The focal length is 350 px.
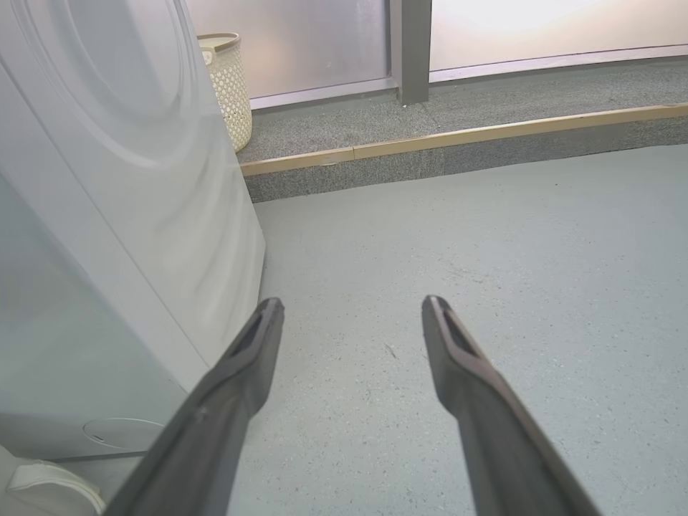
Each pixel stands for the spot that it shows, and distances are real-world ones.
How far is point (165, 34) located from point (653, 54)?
4.879 feet

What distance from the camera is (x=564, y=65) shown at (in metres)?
1.105

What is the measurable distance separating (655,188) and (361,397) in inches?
36.50

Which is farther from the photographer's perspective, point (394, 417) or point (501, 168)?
point (501, 168)

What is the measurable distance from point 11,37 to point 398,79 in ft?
3.354

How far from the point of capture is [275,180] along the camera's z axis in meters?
0.985

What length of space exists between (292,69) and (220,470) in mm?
1215

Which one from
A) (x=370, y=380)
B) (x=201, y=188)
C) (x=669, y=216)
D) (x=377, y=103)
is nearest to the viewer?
(x=201, y=188)

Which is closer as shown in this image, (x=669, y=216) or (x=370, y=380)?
(x=370, y=380)

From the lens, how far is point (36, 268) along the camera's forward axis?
0.864 feet

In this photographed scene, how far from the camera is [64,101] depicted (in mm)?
268

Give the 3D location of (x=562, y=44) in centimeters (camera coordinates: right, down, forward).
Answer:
(71.4, -70.2, 109.8)

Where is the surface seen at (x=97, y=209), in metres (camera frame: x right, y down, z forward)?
(-0.209, -0.041, 0.298)

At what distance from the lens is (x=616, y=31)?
1079mm

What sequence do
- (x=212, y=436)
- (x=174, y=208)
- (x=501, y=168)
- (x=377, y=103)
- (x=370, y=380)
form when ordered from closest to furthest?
(x=212, y=436) < (x=174, y=208) < (x=370, y=380) < (x=501, y=168) < (x=377, y=103)

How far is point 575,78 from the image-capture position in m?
1.111

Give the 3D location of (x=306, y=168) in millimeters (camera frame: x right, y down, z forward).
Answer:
(-104, -250, 968)

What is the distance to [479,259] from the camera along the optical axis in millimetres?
757

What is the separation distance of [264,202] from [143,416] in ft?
2.305

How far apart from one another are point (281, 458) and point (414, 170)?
0.786m

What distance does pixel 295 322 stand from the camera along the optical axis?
2.259 ft

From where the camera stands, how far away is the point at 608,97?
990 millimetres
